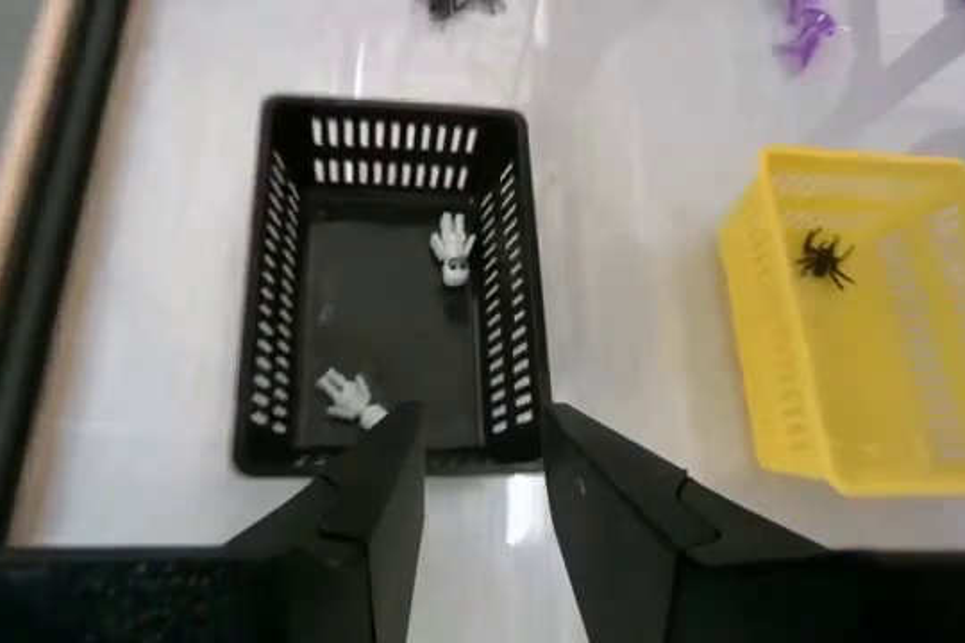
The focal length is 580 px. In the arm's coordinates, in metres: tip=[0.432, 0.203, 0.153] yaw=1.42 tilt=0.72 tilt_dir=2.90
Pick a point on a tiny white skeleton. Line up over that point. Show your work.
Tiny white skeleton: at (451, 243)
Spot straight below the gripper: (443, 485)
Offset right in the image: about 0.008 m
Offset up in the image: about 0.113 m
Image right, in the arm's axes = (cos(yaw), sin(yaw)) = (cos(1.42), sin(1.42)) = (0.150, 0.989)
Image up, in the arm's axes = (-sin(yaw), cos(yaw)) = (-0.989, 0.150)
Move = offset right * image right + offset up * image up = 0.008 * (0.150, 0.989) + 0.113 * (-0.989, 0.150) = (-0.111, 0.025) m
Target = tip + move = (0.432, 0.203) + (-0.111, 0.025) = (0.321, 0.228) m
Distance to move = sqrt((-0.111)^2 + 0.025^2) = 0.114 m
Lined up before the move (within 0.02 m)? 0.114 >= 0.02, so no
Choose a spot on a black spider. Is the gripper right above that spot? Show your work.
Black spider: at (819, 261)
Spot straight below the gripper: (443, 485)
Offset right in the image: about 0.206 m
Offset up in the image: about 0.120 m
Image right, in the arm's axes = (cos(yaw), sin(yaw)) = (cos(1.42), sin(1.42)) = (0.150, 0.989)
Image up, in the arm's axes = (-sin(yaw), cos(yaw)) = (-0.989, 0.150)
Move = offset right * image right + offset up * image up = 0.206 * (0.150, 0.989) + 0.120 * (-0.989, 0.150) = (-0.088, 0.222) m
Target = tip + move = (0.432, 0.203) + (-0.088, 0.222) = (0.344, 0.425) m
Distance to move = sqrt((-0.088)^2 + 0.222^2) = 0.239 m
Lined up (within 0.02 m)? 0.239 >= 0.02, so no
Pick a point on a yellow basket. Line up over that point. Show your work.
Yellow basket: at (871, 356)
Spot straight below the gripper: (443, 485)
Offset right in the image: about 0.224 m
Offset up in the image: about 0.069 m
Image right, in the arm's axes = (cos(yaw), sin(yaw)) = (cos(1.42), sin(1.42)) = (0.150, 0.989)
Image up, in the arm's axes = (-sin(yaw), cos(yaw)) = (-0.989, 0.150)
Move = offset right * image right + offset up * image up = 0.224 * (0.150, 0.989) + 0.069 * (-0.989, 0.150) = (-0.035, 0.232) m
Target = tip + move = (0.432, 0.203) + (-0.035, 0.232) = (0.397, 0.435) m
Distance to move = sqrt((-0.035)^2 + 0.232^2) = 0.235 m
Lined up before the move (within 0.02 m)? 0.235 >= 0.02, so no
